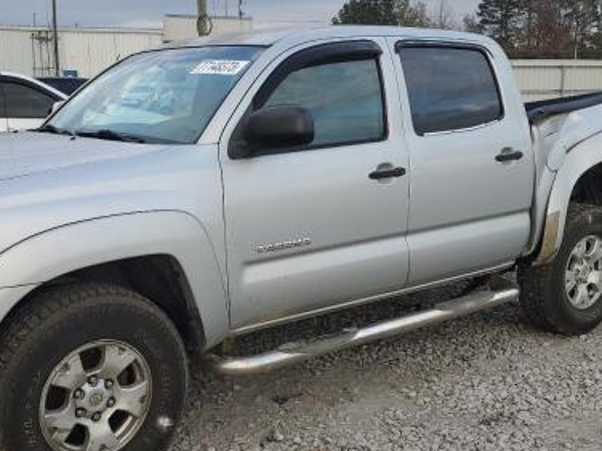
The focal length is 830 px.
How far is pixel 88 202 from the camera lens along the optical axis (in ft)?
10.0

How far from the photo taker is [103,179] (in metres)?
3.15

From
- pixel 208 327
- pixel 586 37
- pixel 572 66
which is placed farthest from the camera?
pixel 586 37

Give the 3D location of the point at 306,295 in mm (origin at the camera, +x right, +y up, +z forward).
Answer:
(24, -316, 3764)

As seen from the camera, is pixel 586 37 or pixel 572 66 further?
pixel 586 37

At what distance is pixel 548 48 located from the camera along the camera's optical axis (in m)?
66.1

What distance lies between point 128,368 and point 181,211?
66cm

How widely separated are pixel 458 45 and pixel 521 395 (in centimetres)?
194

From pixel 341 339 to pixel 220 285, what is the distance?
2.52 feet

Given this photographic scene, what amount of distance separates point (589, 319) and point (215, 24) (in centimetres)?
2602

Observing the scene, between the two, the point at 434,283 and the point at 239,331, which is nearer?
the point at 239,331

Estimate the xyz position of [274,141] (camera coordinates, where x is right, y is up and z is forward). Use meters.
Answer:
(-0.11, 0.34, 3.41)

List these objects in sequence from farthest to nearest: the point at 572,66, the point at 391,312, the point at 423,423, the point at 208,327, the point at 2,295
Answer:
the point at 572,66 → the point at 391,312 → the point at 423,423 → the point at 208,327 → the point at 2,295

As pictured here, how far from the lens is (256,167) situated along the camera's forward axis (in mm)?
3550

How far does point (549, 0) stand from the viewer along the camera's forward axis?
2642 inches

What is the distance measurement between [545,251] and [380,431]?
1660 mm

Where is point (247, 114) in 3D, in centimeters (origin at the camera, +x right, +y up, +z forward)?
(-23, 48, 359)

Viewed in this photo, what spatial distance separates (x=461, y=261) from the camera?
4529 mm

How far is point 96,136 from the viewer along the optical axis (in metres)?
3.85

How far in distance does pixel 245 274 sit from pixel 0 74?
6702mm

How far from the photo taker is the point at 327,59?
13.1 feet

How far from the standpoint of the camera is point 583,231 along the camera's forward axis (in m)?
5.20
